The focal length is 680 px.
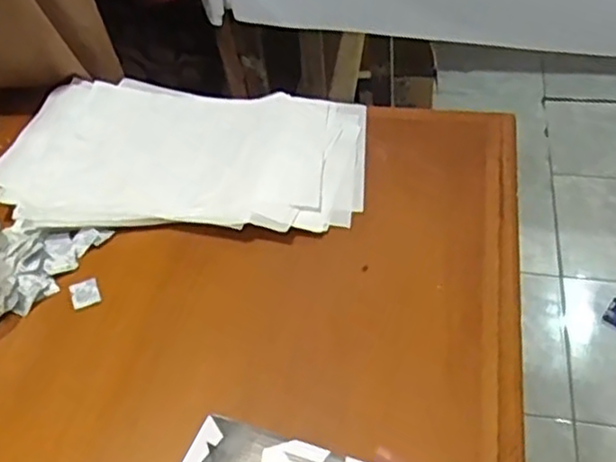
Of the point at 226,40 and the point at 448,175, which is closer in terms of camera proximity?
the point at 448,175

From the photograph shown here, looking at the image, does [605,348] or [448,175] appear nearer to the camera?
[448,175]

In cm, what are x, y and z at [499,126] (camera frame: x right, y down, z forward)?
(24.6, -13.4, 87.7)

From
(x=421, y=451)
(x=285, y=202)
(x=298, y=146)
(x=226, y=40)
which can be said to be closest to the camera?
(x=421, y=451)

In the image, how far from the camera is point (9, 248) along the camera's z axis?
30.65 inches

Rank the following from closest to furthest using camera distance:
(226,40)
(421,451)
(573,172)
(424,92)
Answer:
(421,451) → (226,40) → (573,172) → (424,92)

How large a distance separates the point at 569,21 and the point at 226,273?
0.790 m

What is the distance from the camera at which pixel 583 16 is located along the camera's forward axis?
3.657 feet

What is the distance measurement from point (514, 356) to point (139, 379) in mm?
357

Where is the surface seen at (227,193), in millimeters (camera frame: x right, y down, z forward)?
(-96, -45, 812)

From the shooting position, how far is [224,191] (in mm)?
814

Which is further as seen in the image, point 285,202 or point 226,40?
point 226,40

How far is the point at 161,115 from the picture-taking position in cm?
92.3

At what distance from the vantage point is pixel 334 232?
0.774m

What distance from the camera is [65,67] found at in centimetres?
95.3

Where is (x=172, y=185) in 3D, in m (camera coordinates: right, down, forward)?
(-0.166, -0.055, 0.835)

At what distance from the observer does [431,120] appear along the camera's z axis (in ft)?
2.959

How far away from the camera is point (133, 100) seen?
0.949 metres

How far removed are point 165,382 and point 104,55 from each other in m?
0.573

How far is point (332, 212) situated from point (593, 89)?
1.644m

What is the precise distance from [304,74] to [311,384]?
1.172 m

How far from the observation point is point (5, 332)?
0.707 metres

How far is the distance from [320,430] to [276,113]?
1.475 ft
